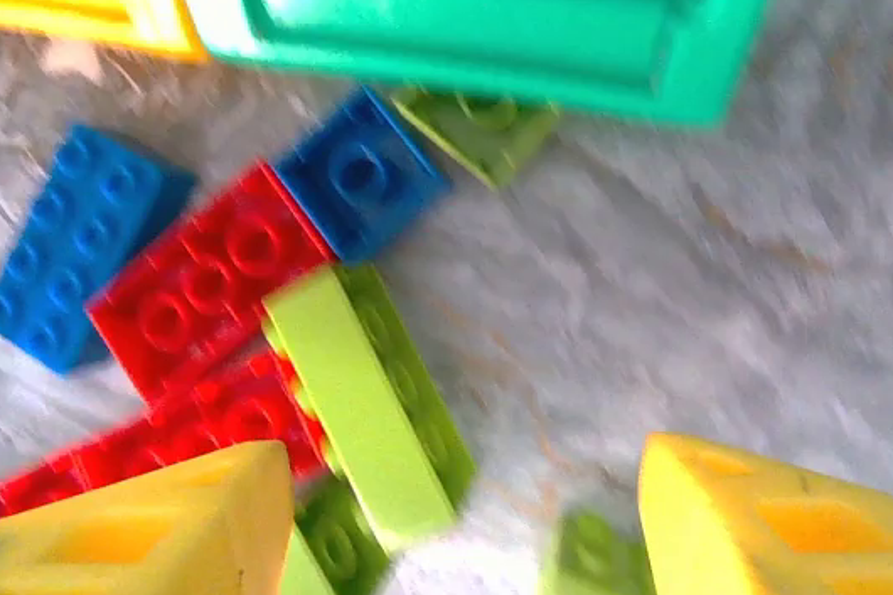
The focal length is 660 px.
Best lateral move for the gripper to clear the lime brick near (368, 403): right.
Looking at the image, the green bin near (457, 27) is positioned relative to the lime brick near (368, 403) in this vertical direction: up.
